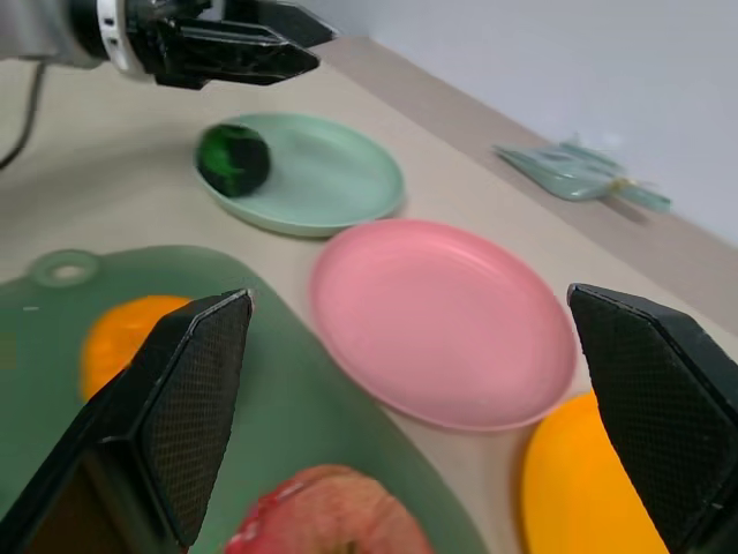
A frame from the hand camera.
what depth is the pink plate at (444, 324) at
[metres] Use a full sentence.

The z-distance from the camera to the pink plate at (444, 324) is 0.342 m.

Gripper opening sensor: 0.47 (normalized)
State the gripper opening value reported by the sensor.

The gripper opening sensor reads 0.47 (normalized).

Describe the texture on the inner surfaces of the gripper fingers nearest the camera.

A fine, mesh-like grid texture

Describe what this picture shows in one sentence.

A gripper's dark fingers reach over a table with colorful plates, a green cutting board and some round produce-like objects, while another robot gripper is visible at the upper left.

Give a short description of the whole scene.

Pale green, pink and yellow-orange plates or dishes sit on a light tabletop beside a dark green board. A red apple and an orange round object are on the board, and a dark green round object rests on the pale green plate. Black gripper fingers frame the view, with another gripper at the upper left and a clear, light teal item near the wall.

